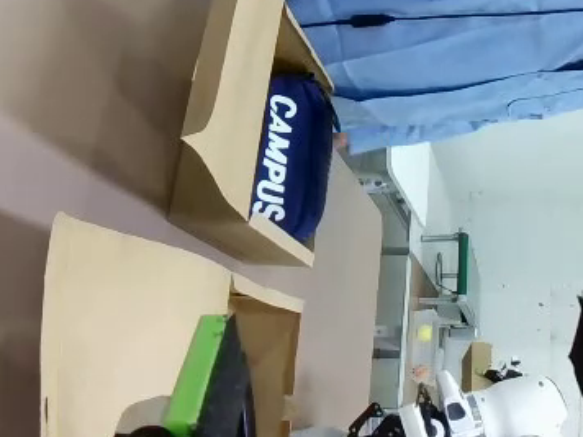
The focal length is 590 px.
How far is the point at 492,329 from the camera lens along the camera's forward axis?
338.5 cm

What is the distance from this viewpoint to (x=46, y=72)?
1.336ft

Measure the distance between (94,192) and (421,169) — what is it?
151.2 cm

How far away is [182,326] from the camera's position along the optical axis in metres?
0.437

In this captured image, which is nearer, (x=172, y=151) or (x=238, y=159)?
(x=238, y=159)

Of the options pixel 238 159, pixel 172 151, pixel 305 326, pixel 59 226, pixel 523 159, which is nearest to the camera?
pixel 59 226

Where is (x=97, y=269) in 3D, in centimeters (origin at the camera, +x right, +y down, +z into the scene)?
(-12.2, 3.3, 35.9)

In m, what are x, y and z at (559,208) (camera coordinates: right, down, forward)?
(1.704, -0.044, 3.531)

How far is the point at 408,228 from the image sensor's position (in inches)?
82.27

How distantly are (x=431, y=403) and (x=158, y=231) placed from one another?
0.465 m

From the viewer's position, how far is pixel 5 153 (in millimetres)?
376

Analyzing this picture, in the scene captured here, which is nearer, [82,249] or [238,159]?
[82,249]

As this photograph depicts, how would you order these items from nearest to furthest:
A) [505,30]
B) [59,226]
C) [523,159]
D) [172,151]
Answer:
[59,226]
[172,151]
[505,30]
[523,159]

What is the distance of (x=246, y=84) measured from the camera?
45.6cm

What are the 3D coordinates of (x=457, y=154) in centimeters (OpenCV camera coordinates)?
(103.2, -39.4, 358.3)

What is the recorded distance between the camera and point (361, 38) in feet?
2.752

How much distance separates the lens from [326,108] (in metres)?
0.757

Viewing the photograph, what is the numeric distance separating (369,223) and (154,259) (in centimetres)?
85.0

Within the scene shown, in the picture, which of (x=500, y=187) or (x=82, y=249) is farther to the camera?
(x=500, y=187)

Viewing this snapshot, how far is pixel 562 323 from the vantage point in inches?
127.25

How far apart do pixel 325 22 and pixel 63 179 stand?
21.12 inches

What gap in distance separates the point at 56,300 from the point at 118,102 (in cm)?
22.2

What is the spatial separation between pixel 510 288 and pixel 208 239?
3.186 meters
